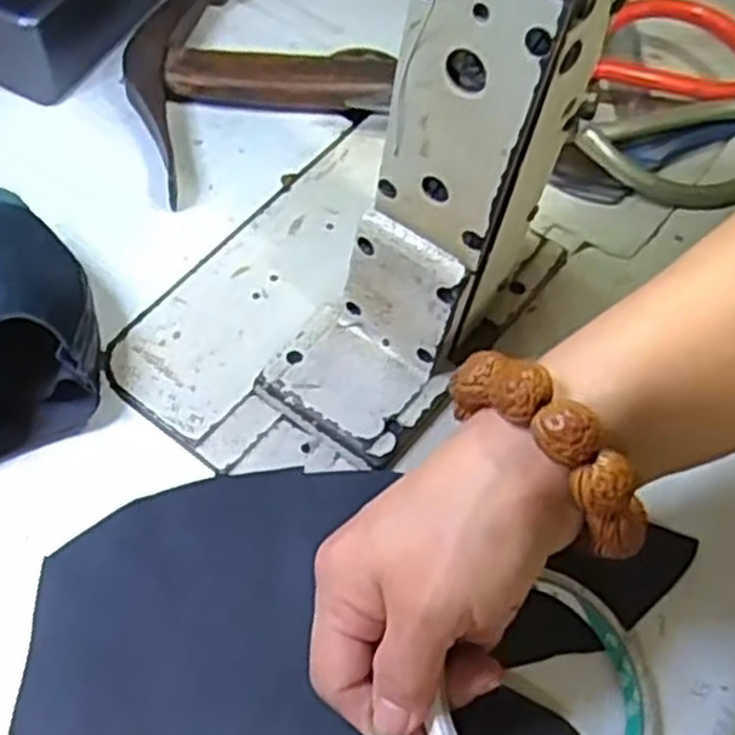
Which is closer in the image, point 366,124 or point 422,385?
point 422,385

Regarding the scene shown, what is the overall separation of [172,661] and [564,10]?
23.5 cm

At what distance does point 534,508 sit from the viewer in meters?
0.25

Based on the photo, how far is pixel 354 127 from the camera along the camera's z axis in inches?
17.74

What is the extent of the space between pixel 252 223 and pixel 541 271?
0.438 ft

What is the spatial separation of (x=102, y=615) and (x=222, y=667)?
48mm

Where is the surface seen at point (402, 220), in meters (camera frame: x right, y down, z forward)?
(0.011, -0.053, 0.328)

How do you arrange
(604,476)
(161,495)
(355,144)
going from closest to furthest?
(604,476)
(161,495)
(355,144)

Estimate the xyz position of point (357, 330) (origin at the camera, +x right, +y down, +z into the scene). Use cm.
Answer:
(-0.6, -1.5, 37.3)

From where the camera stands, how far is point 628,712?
30.6cm

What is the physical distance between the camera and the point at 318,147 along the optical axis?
447 mm

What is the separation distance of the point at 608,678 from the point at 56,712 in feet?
0.65

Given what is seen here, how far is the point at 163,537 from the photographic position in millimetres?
321

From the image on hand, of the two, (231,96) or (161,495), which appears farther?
(231,96)

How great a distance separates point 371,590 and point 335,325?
0.473 ft

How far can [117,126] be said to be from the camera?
44.4 centimetres

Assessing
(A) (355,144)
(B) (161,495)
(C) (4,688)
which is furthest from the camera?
(A) (355,144)

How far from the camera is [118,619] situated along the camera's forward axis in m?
0.30

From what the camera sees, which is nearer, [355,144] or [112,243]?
[112,243]

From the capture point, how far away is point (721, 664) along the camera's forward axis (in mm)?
325

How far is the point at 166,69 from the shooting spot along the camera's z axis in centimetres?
43.7

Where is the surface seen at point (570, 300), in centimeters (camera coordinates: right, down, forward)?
(9.0, -2.9, 41.2)

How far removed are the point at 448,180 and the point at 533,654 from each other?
17.1cm
